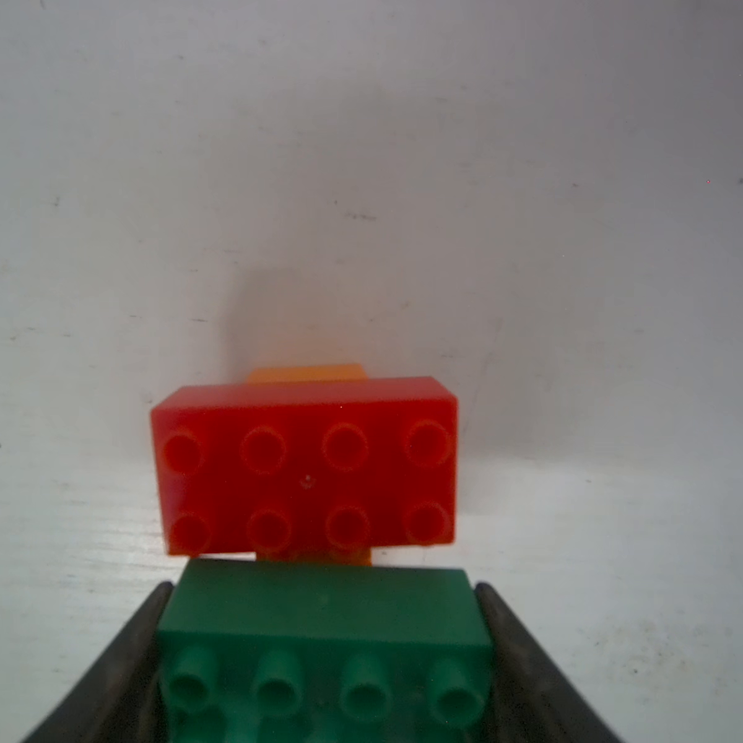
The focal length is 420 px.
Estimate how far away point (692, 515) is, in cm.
13.8
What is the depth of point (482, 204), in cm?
11.8
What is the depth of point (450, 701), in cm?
6.5
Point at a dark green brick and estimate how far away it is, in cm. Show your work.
Location: (306, 654)
Endpoints: (161, 651), (491, 651)
Size in the image = 491 − 161 = 330 px
Actual size ≈ 5.3 cm
Distance = focal length × actual size / size in the image = 420 × 5.3 / 330 = 6.7 cm
